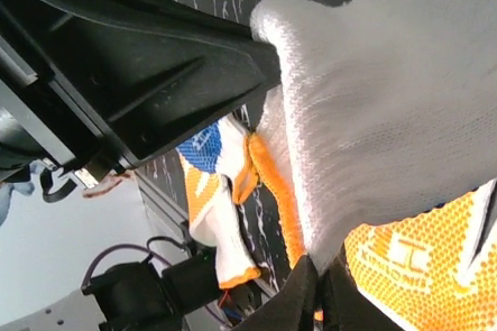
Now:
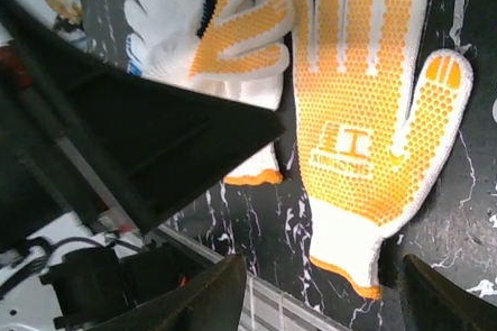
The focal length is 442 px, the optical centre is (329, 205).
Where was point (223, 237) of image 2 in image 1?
[264, 273]
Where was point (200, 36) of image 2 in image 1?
hidden
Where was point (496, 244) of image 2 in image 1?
out of view
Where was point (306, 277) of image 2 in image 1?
out of view
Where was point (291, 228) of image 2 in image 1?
hidden
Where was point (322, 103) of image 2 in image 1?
hidden
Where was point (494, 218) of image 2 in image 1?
out of view
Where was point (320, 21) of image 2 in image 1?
hidden
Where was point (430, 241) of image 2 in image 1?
out of view
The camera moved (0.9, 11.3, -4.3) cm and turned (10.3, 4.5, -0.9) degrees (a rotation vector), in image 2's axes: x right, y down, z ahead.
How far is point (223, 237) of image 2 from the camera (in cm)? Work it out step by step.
Match in image 1: (264, 273)
Lens distortion: small
Corrected for the turn = (264, 273) rotated by (-10.3, -4.5, 0.9) degrees = (222, 358)
Disparity in y = 358 - 237 = 121 px
Pixels from centre = 358 - 205 = 153 px
Depth = (focal length * move down - pixels from centre * move ahead) / disparity = (442 * 11.3 - 153 * (-4.3)) / 121 = (4994.6 - (-657.9)) / 121 = 5652.5 / 121 = 46.7 cm
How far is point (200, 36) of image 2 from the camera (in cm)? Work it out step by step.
Match in image 1: hidden, so can't triangulate
Estimated depth: about 37.7 cm
